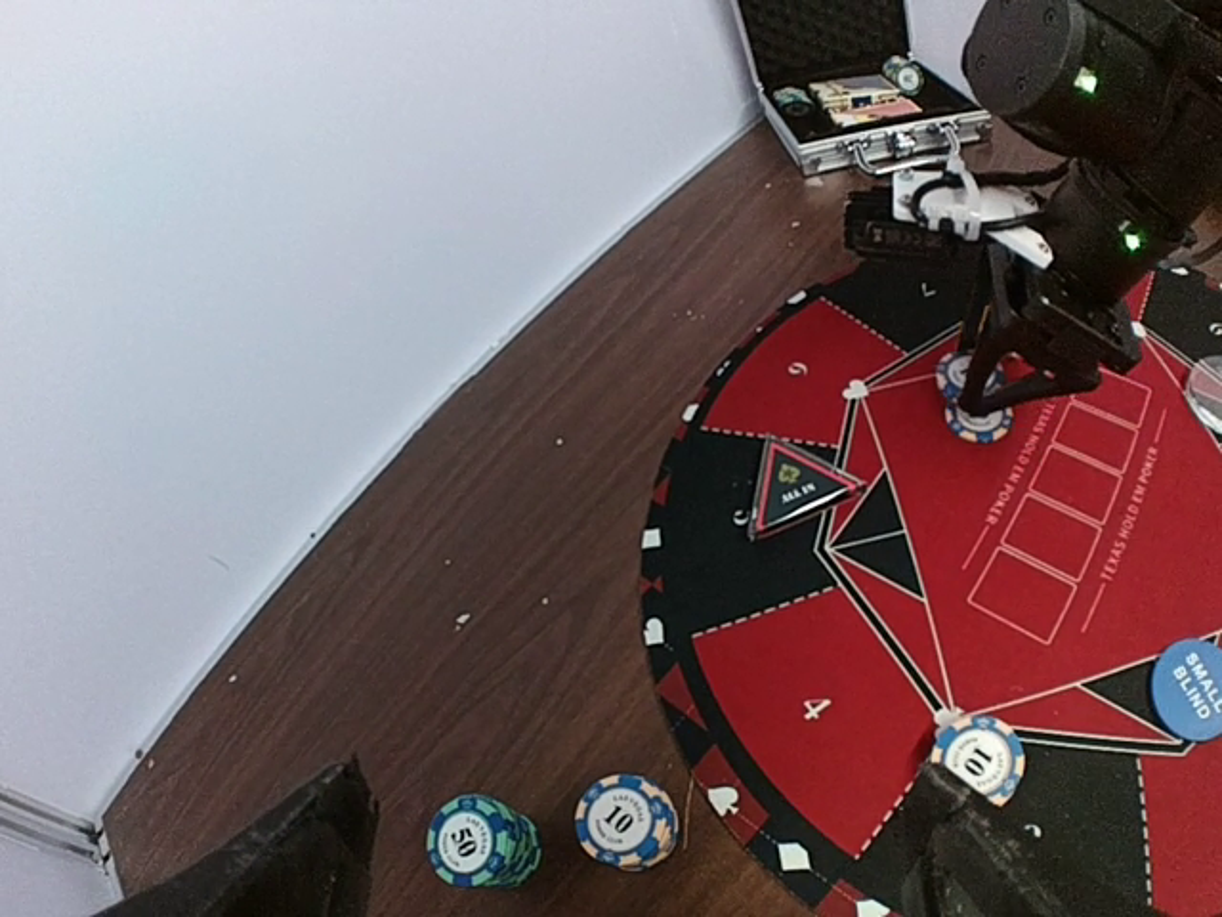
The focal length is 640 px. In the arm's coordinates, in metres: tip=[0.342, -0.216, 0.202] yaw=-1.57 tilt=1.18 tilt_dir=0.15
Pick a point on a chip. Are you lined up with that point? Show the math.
Chip: at (978, 749)
Going straight down, the gripper lands at: (792, 889)
Error right in the image ~ 0.084 m
Error up in the image ~ 0.043 m
Image right, in the arm's axes = (cos(yaw), sin(yaw)) = (cos(-1.57), sin(-1.57)) = (0.001, -1.000)
Image up, in the arm's axes = (-sin(yaw), cos(yaw)) = (1.000, 0.001)
Move = error right * image right + error up * image up = 0.084 * (0.001, -1.000) + 0.043 * (1.000, 0.001) = (0.043, -0.084) m
Target = tip + move = (0.342, -0.216) + (0.043, -0.084) = (0.385, -0.300) m
Distance to move = sqrt(0.043**2 + (-0.084)**2) = 0.094 m
Lined up (within 0.02 m)? 0.094 >= 0.02, so no
